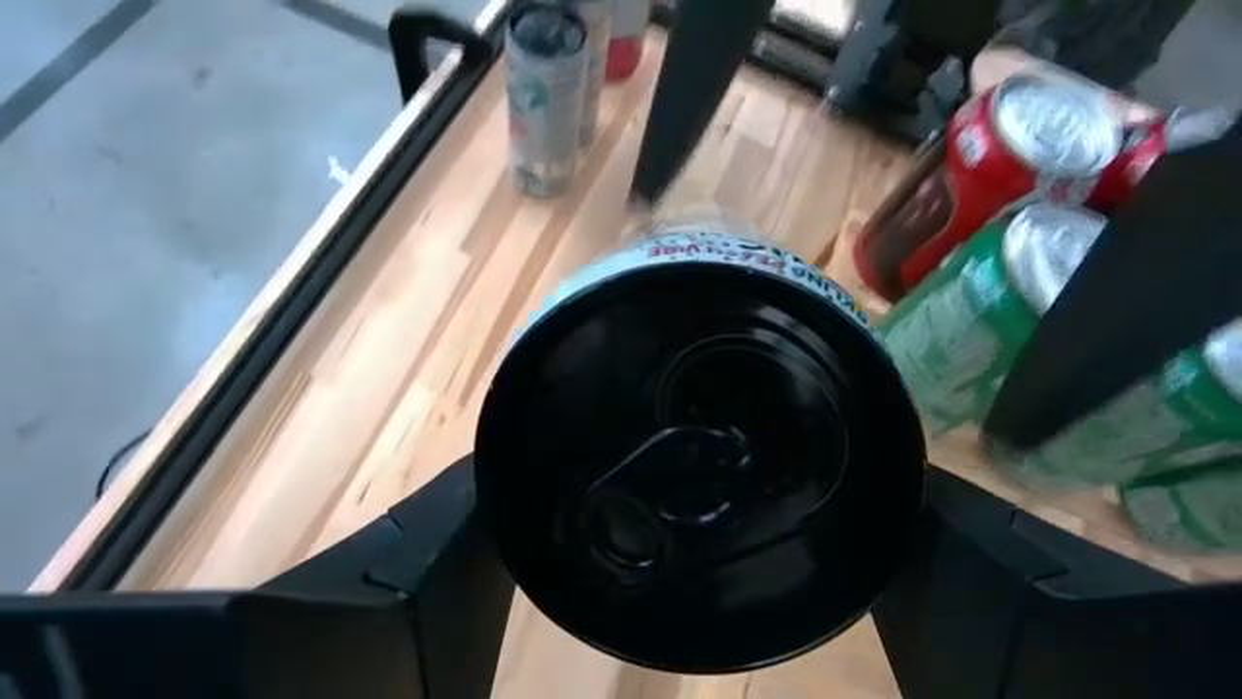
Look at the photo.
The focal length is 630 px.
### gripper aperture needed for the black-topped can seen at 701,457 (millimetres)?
54 millimetres

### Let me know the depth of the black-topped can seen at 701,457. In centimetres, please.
8 centimetres

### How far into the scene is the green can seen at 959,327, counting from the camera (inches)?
10 inches

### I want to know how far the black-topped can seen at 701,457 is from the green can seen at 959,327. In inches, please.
8 inches

